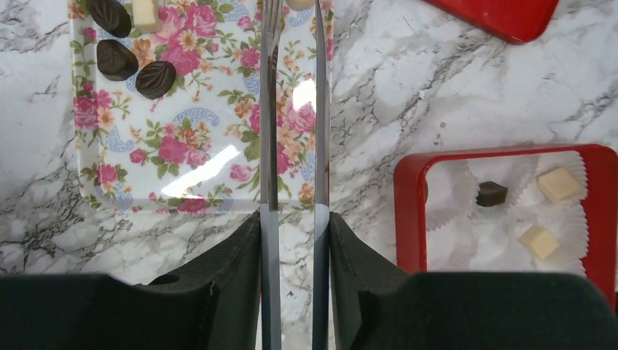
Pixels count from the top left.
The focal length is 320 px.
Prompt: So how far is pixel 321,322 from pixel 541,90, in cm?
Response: 34.1 cm

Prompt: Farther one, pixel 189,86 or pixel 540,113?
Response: pixel 540,113

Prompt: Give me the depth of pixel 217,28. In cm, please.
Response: 27.3 cm

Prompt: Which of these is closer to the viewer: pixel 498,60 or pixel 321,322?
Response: pixel 321,322

